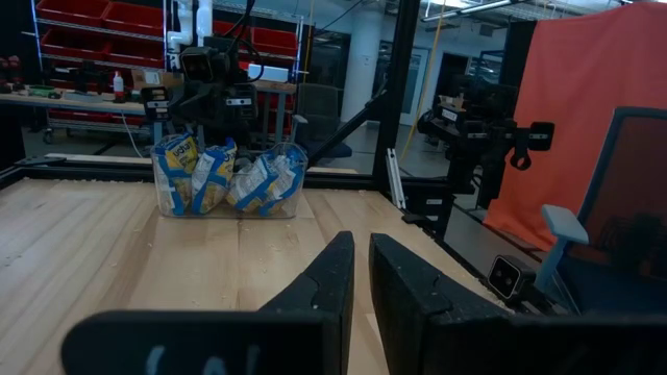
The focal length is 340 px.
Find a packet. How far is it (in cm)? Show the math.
Pixel: (214, 170)
Opposite edges: (194, 170), (229, 180)
Span in pixels = √((229 - 194)² + (180 - 170)²) = 36 px
Physical span ≈ 5.6 cm
Distance from the camera = focal length × physical span / span in pixels = 340 × 5.6 / 36 = 52.9 cm
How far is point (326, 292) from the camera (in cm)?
6.7
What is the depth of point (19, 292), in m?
0.347
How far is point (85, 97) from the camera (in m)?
2.592
